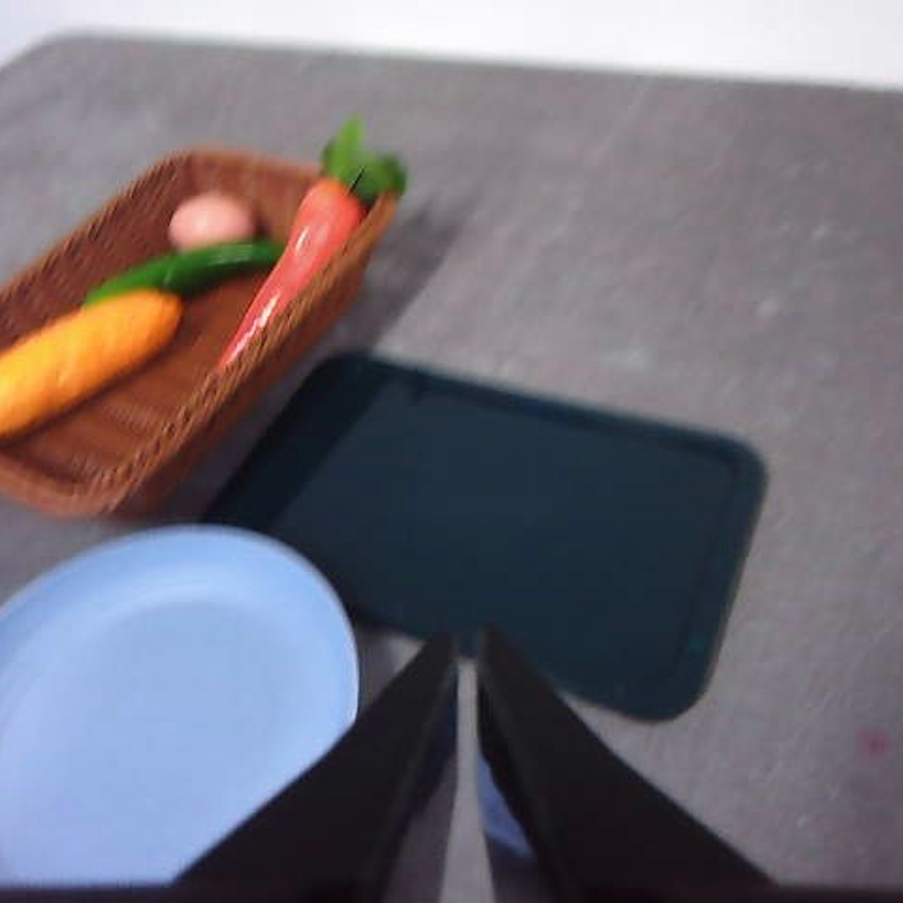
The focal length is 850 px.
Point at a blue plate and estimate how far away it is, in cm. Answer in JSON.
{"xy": [130, 708], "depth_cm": 39.2}
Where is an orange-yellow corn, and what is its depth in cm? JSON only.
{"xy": [66, 360], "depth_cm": 49.9}
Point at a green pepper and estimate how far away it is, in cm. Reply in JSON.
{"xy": [185, 269], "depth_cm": 55.4}
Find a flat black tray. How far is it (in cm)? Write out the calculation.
Location: (506, 527)
Opposite edges: (268, 429), (734, 597)
Apparent span = sqrt((734 - 268)^2 + (597 - 429)^2) = 495 px
True span ≈ 27.0 cm
Depth = focal length * true span / apparent span = 850 * 27.0 / 495 = 46.4 cm
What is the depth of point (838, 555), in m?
0.399
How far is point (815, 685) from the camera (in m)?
0.360
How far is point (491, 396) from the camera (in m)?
0.486
